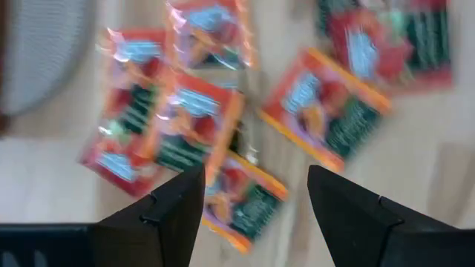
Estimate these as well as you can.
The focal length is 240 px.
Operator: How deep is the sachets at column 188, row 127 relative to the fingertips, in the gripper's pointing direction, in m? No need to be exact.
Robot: Roughly 0.08m ahead of the tips.
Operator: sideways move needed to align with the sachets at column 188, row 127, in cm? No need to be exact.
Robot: From here, 5cm to the left.
